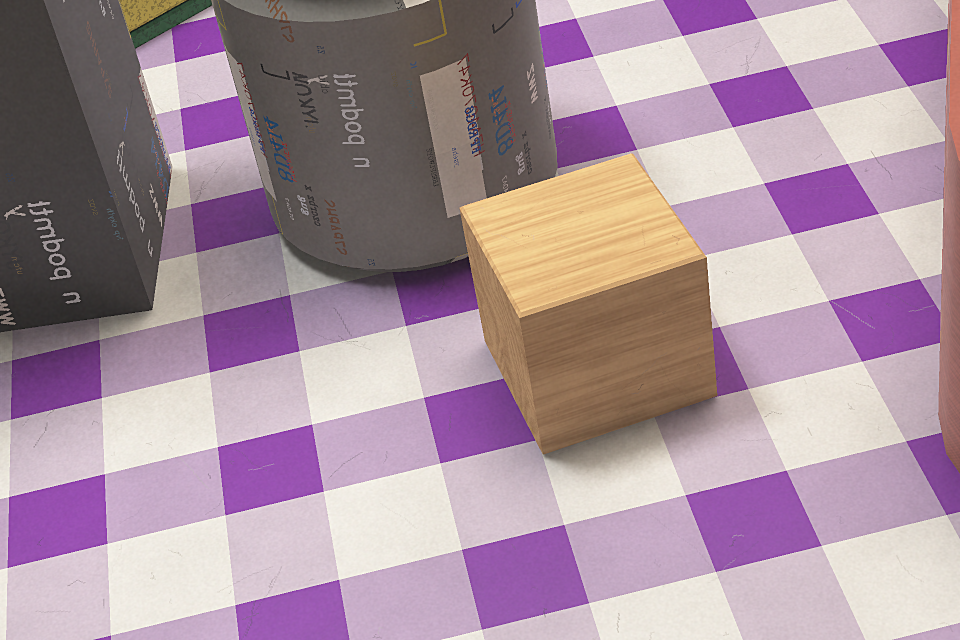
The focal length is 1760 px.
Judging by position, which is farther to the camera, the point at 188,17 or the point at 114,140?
the point at 188,17

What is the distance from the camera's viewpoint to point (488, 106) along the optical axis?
0.444 meters

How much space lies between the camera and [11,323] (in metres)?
0.476

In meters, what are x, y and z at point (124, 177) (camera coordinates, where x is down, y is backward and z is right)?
(-0.038, -0.466, -0.094)

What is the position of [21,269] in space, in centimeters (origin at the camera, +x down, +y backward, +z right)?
(-1.3, -46.5, -12.1)

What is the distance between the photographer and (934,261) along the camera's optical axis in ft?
1.464

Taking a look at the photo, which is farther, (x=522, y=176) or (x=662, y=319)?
(x=522, y=176)

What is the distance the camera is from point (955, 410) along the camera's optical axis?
38.3cm

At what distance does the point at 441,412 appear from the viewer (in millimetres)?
430

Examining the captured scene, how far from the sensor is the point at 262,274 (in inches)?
18.97

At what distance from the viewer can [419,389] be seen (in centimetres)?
43.8

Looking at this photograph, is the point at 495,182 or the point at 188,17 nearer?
the point at 495,182

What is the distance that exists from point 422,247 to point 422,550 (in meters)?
0.096

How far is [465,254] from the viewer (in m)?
0.466

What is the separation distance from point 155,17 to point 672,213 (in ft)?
0.814

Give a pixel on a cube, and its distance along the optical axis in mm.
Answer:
(592, 301), 389 mm

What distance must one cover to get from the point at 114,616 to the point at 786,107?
0.786 ft
